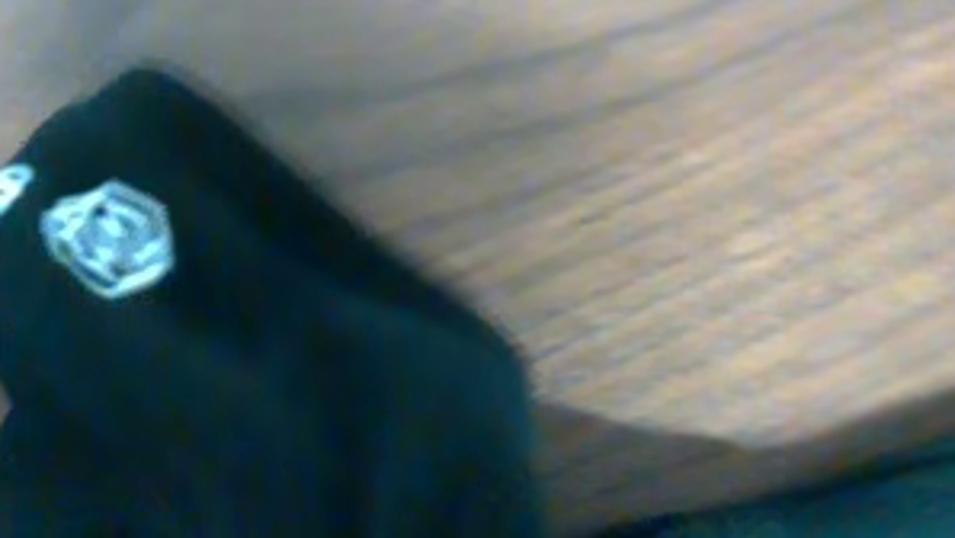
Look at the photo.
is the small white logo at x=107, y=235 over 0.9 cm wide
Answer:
yes
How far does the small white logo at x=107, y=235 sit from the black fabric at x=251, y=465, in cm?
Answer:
4.5
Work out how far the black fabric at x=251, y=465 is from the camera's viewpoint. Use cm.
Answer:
15.7
